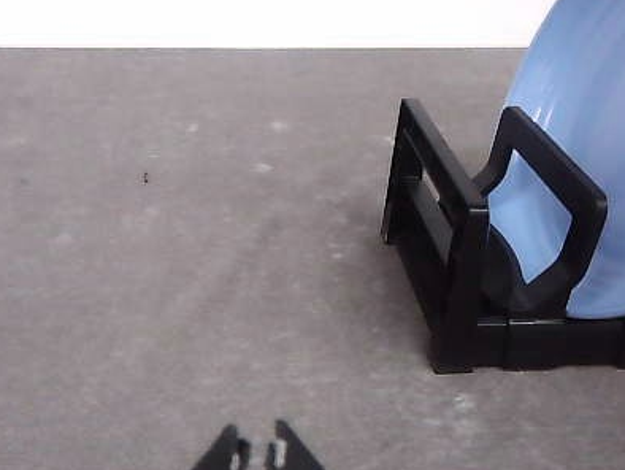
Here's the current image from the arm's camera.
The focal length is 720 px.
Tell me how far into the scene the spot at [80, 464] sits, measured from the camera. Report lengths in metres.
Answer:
0.254 metres
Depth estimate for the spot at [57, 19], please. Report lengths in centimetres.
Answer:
67.1 centimetres
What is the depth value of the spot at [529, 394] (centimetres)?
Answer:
30.5 centimetres
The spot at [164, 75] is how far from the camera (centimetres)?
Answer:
63.1 centimetres
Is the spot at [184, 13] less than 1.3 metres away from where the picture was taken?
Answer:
yes
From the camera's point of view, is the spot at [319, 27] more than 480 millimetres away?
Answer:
yes
